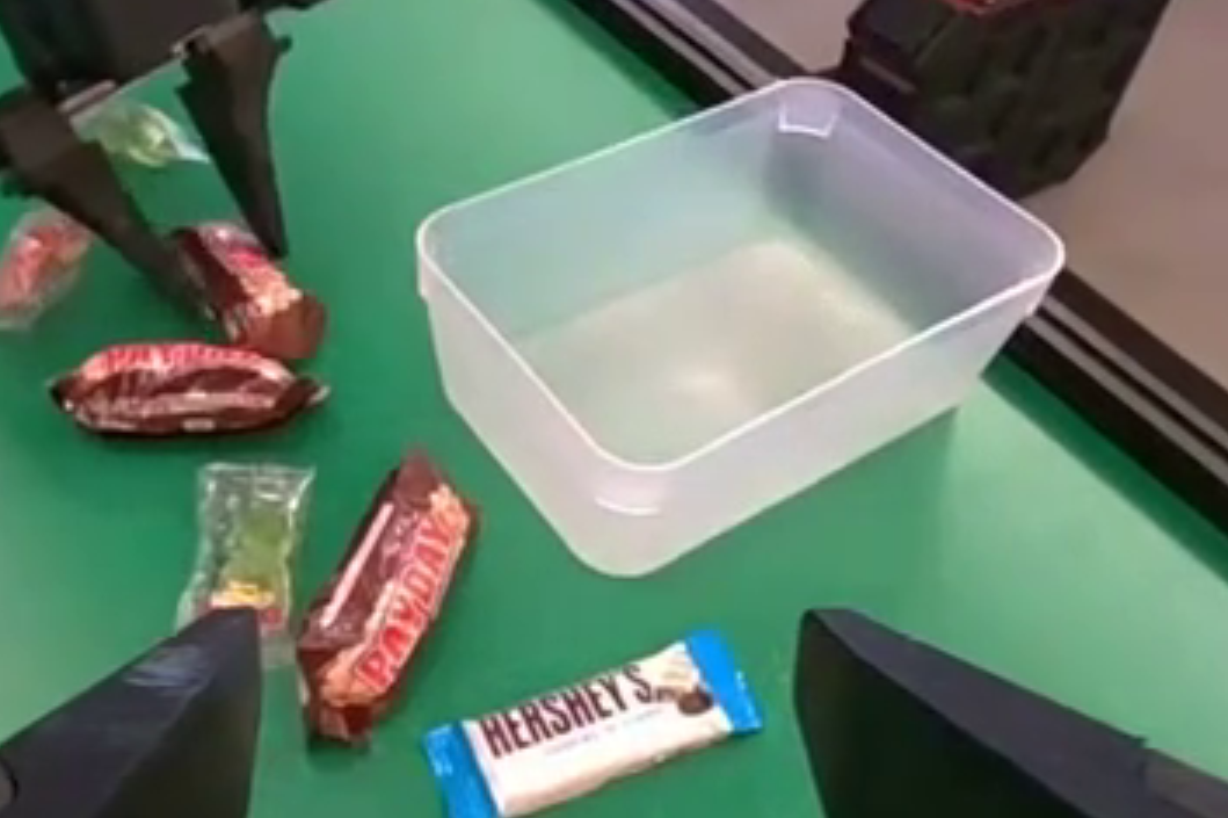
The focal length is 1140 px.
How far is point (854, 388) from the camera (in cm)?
33.2
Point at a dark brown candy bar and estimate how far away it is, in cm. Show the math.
Location: (367, 624)
Endpoints: (314, 730), (441, 475)
Apparent span = sqrt((441 - 314)**2 + (730 - 475)**2) = 285 px
True span ~ 8.6 cm
Distance = focal length * true span / apparent span = 1140 * 8.6 / 285 = 34.4 cm
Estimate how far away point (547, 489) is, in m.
0.36
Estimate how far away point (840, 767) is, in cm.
9.8
